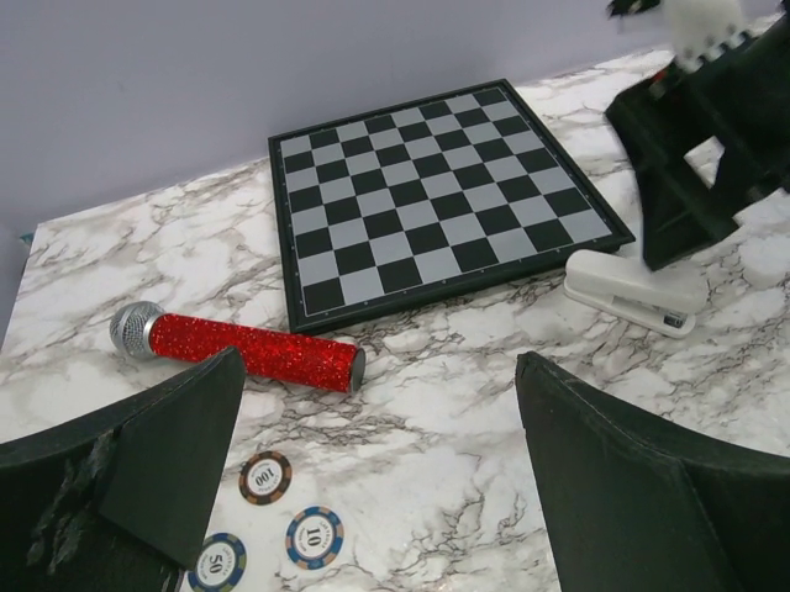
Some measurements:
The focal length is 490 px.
The approach depth from the fingertips to the white plastic stapler is about 15.2cm.
For the fingers to line up with the white plastic stapler, the hand should shift 20.6cm to the right.
Looking down the gripper's axis, the fingertips are behind the red glitter cylinder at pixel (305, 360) by 12.7cm.
The arm's lateral step to align the jaws with the red glitter cylinder is 6.6cm to the left.
To line the gripper up with the chessboard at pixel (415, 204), it needs to move 2.4cm to the right.
